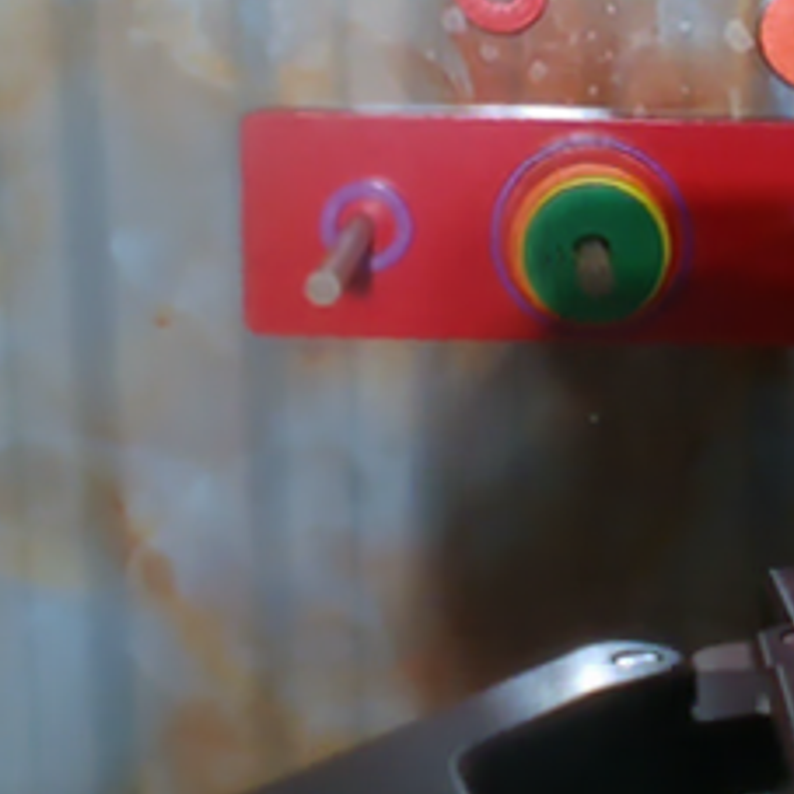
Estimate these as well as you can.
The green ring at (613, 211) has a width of 3 centimetres.
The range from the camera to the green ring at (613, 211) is 37 centimetres.
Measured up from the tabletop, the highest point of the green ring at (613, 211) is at 5 centimetres.
